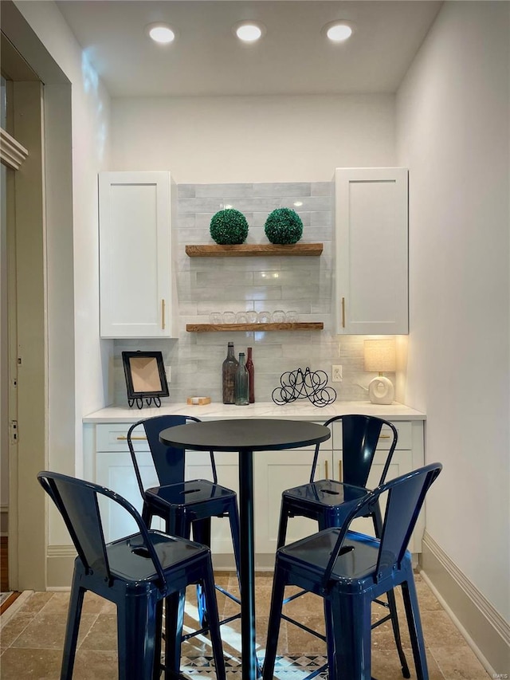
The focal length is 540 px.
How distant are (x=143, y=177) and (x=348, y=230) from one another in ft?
4.46

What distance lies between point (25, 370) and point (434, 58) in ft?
9.11

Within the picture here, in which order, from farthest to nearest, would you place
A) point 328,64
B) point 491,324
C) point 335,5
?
point 328,64 > point 335,5 > point 491,324

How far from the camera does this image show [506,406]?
79.5 inches

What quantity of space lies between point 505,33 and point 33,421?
111 inches

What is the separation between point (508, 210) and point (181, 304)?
7.49 feet

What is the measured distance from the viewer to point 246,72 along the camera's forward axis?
3398 mm

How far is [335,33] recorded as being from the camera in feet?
9.73

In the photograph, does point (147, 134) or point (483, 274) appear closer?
point (483, 274)

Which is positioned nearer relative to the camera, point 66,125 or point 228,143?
point 66,125

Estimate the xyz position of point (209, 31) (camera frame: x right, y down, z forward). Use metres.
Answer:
(-0.25, -1.70, 2.95)

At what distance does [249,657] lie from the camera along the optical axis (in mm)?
1905

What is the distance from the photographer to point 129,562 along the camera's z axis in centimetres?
168

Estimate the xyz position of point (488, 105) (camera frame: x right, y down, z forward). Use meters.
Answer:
(0.95, -0.96, 2.19)

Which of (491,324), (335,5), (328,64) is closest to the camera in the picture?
(491,324)

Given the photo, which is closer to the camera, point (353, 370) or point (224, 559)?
point (224, 559)

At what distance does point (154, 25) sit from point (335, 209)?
4.80 feet

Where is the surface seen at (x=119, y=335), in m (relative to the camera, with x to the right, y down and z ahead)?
(-0.87, -0.03, 3.43)

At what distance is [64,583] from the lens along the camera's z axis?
115 inches

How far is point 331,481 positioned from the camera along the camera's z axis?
2432mm

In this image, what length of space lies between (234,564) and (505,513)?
5.46 feet

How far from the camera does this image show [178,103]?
375 cm

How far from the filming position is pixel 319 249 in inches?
138
